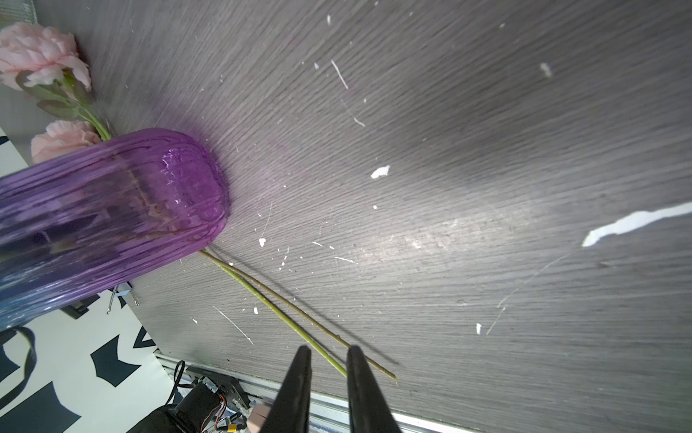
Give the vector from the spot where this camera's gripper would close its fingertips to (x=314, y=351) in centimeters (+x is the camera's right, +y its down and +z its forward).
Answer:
(-1.8, 8.6, 17.1)

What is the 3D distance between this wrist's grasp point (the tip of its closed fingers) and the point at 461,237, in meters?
0.097

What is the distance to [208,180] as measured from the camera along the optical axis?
21.2 cm

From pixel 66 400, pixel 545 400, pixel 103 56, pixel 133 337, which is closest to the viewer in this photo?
pixel 545 400

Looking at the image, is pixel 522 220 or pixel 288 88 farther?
pixel 288 88

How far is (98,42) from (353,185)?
28.6 cm

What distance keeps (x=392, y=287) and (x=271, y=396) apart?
0.318m

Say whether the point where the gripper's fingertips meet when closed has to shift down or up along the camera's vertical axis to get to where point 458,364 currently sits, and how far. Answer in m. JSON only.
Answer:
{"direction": "down", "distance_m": 0.049}

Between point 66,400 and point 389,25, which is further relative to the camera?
point 66,400

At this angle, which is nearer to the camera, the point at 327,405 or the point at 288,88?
the point at 288,88

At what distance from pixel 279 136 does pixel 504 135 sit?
0.445ft

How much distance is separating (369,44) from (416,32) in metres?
0.023

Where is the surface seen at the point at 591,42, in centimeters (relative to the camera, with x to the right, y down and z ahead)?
(9.6, -6.1, 8.9)

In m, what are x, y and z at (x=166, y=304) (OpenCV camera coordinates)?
(-0.306, 0.147, 0.446)

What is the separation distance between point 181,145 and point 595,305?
0.286m

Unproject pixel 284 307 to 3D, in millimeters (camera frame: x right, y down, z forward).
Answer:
(-52, 89, 260)

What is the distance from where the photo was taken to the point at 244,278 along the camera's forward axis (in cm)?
27.6

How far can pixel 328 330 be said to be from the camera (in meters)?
0.237

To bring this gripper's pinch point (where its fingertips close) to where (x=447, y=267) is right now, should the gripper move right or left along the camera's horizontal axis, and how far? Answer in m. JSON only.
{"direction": "right", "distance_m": 0.073}

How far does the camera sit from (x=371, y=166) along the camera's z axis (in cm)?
14.9

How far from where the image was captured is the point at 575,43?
0.300 ft

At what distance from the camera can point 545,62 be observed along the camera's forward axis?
0.097 metres

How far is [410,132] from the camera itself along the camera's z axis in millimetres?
131

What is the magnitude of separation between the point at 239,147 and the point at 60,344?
2.339ft

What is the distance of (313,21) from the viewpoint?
133 mm

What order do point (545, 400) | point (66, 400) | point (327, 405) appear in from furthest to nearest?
point (66, 400) > point (327, 405) > point (545, 400)

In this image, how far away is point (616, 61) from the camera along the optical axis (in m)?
0.088
